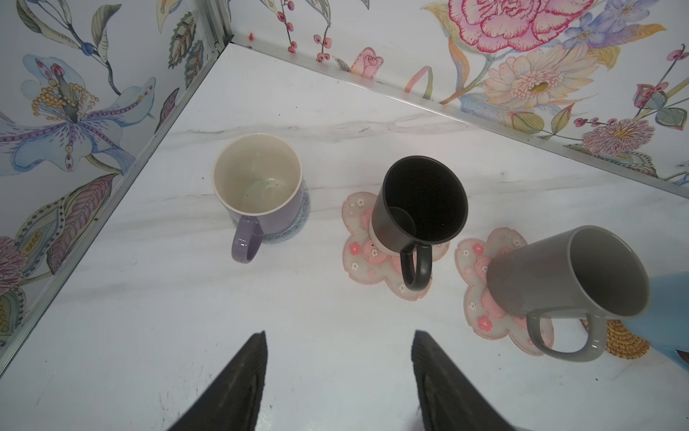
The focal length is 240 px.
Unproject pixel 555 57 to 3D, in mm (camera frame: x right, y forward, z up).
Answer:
(308, 347, 205)

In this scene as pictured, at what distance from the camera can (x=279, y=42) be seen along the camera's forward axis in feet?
1.465

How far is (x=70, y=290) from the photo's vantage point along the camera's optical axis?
25.9 centimetres

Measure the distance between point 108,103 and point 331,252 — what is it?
34.0 cm

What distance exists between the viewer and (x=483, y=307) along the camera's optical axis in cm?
30.9

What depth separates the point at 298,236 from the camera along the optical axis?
0.312m

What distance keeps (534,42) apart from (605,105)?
0.166 m

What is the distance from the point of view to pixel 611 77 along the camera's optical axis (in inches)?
13.70

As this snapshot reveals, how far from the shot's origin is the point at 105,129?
0.317m

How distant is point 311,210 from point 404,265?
5.44 inches

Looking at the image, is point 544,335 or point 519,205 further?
point 519,205

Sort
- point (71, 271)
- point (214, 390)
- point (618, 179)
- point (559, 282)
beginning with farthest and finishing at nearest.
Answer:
1. point (618, 179)
2. point (71, 271)
3. point (559, 282)
4. point (214, 390)

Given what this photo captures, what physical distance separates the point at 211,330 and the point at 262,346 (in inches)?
8.58

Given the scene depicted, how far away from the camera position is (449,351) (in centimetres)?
28.6

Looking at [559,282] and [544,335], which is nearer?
[559,282]

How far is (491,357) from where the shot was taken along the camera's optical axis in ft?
0.952

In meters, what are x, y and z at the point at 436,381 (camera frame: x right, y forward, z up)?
(0.030, 0.075, -0.050)
